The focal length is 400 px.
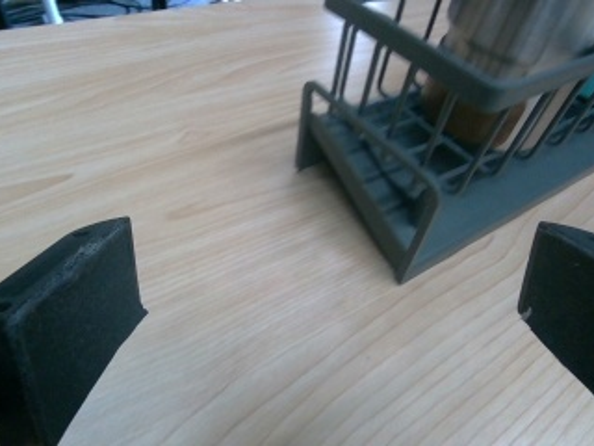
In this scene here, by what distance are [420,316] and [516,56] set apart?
0.383ft

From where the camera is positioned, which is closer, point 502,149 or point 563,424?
point 563,424

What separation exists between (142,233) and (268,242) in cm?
6.3

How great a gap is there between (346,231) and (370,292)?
3.8 centimetres

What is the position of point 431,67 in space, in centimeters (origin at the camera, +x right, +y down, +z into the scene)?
(4.6, -5.3, 13.7)

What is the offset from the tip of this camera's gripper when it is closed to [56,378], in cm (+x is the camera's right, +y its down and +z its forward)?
(-4.6, 1.7, -5.0)

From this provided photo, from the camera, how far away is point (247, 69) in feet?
1.04

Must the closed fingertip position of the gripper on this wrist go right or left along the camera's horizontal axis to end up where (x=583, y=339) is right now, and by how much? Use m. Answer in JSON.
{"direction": "right", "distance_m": 0.046}

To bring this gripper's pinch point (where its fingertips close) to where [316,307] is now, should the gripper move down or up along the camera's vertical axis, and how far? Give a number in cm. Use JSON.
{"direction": "down", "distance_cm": 3.1}

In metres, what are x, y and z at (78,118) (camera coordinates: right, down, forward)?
(-0.140, -0.067, 0.255)

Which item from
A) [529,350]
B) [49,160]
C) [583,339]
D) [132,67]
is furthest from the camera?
[132,67]

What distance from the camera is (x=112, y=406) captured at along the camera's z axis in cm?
14.6

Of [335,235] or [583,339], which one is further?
[335,235]

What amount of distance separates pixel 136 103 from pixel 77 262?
0.23 m

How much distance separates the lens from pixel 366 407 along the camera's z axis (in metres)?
0.16

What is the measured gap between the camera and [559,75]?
138mm

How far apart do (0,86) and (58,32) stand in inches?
3.41

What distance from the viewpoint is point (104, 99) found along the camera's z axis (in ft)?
0.89

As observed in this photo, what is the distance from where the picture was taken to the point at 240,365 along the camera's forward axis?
0.530ft

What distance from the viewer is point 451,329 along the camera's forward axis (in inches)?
7.19

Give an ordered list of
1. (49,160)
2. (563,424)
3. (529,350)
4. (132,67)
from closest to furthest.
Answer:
(563,424) → (529,350) → (49,160) → (132,67)

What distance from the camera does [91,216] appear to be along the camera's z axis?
0.666ft

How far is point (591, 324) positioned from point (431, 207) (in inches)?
3.66

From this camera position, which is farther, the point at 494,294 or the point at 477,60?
the point at 494,294

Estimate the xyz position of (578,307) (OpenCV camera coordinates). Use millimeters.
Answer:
(53, 16, 76)

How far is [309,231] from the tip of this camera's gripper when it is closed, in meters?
0.10

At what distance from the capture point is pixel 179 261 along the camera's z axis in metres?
0.19
